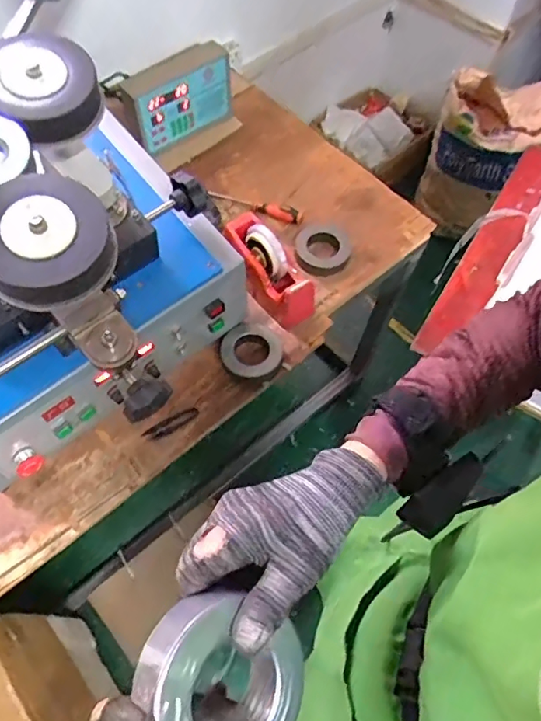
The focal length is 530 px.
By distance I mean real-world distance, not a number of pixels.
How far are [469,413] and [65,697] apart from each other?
84.2cm

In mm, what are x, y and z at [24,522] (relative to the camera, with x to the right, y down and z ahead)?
(-371, 244, 773)

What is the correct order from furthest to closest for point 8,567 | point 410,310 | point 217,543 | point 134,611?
point 410,310 > point 134,611 > point 8,567 > point 217,543

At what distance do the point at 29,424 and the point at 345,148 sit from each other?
58.63 inches

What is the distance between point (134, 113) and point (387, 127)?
1069 mm

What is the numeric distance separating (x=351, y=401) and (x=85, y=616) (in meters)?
0.95

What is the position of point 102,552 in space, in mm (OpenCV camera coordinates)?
(-430, 493, 1323)

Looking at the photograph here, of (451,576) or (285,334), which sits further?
(285,334)

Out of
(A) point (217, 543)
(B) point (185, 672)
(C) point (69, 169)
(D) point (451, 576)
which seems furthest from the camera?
(C) point (69, 169)

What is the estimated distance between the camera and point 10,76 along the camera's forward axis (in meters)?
0.57

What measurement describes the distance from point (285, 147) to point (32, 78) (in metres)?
0.60

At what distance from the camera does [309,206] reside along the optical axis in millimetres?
1120

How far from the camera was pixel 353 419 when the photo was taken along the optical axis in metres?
1.67

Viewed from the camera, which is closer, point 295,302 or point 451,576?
point 451,576

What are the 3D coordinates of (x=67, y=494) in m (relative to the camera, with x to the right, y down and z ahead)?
(-0.317, 0.209, 0.803)

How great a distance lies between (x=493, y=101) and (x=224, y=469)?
1.28 m

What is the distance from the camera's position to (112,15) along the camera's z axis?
1.32m

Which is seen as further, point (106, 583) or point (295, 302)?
point (106, 583)

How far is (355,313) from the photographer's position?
1.64m

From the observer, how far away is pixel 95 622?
1.25m

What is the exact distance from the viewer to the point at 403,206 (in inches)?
43.42

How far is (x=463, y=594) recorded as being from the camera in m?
0.32

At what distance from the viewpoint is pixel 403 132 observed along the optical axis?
1841 millimetres
